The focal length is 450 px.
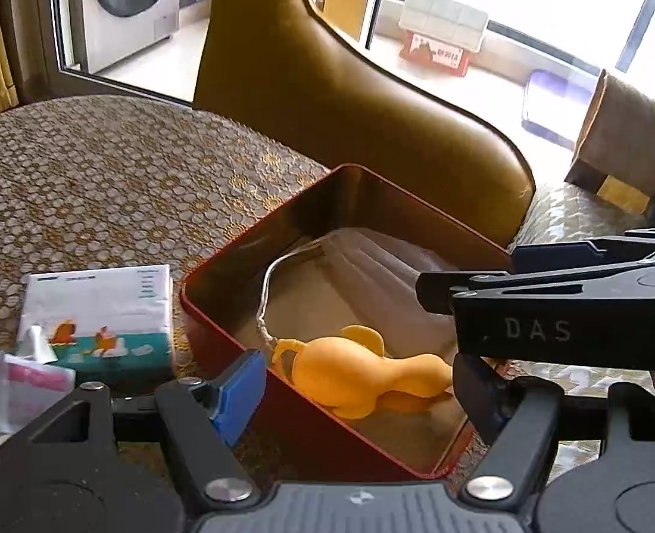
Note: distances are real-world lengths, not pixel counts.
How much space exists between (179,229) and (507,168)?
19.57 inches

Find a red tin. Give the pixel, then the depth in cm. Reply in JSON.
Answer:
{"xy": [258, 242], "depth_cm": 29.5}

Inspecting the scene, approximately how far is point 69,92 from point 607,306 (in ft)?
5.280

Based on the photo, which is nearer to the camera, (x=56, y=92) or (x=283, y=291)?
(x=283, y=291)

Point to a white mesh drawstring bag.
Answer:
(364, 260)

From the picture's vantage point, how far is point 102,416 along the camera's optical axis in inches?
3.15

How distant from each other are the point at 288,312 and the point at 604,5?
91.43 inches

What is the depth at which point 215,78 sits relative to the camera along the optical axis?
28.43 inches

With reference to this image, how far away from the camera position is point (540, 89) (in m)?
1.893

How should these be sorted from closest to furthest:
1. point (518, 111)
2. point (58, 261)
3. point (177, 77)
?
point (58, 261) < point (177, 77) < point (518, 111)

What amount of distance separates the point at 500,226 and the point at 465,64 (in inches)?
62.76

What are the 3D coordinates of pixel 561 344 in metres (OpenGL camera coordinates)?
(0.057, -0.020, -0.097)

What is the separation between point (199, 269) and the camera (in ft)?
0.841

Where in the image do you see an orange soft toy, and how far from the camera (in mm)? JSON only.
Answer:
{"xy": [358, 372], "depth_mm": 252}

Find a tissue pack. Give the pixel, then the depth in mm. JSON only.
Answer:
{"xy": [103, 319], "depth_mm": 265}

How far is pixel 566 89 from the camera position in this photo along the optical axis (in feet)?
6.347

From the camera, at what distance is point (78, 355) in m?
0.246

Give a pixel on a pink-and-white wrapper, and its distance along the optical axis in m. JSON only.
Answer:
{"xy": [12, 384], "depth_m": 0.212}

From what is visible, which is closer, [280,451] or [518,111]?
[280,451]

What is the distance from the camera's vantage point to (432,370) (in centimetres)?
26.2

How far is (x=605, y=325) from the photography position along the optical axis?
89 mm

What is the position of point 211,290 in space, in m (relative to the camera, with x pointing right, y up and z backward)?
(-0.073, -0.015, -0.277)
